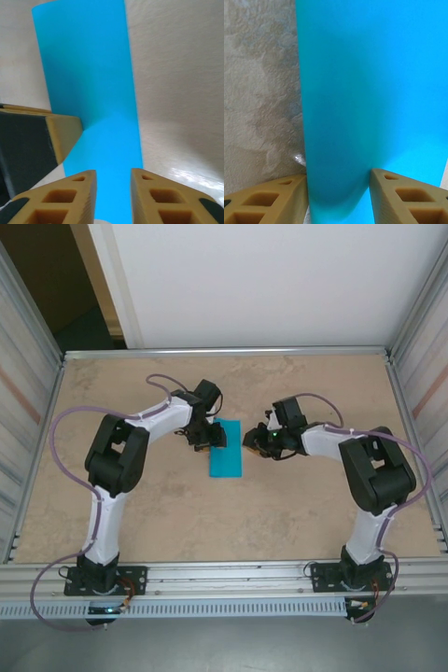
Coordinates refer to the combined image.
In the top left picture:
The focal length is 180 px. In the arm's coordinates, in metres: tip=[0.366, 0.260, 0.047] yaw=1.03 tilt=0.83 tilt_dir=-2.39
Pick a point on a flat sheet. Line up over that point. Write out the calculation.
Flat sheet: at (90, 70)
Spot straight below the gripper: (153, 154)
Gap right in the picture: about -0.056 m
Gap up in the picture: about 0.050 m
Picture right, in the arm's axes = (cos(yaw), sin(yaw)) = (cos(1.03), sin(1.03)) = (0.515, 0.857)
Picture up, in the arm's axes = (-sin(yaw), cos(yaw)) = (-0.857, 0.515)
Move = gap right * picture right + gap up * picture up = -0.056 * (0.515, 0.857) + 0.050 * (-0.857, 0.515) = (-0.072, -0.022) m
Target = tip + move = (0.366, 0.260) + (-0.072, -0.022) = (0.294, 0.238) m
Length of the move = sqrt((-0.072)^2 + (-0.022)^2) = 0.075 m
Lined up before moving (within 0.02 m)? 0.075 >= 0.02, so no
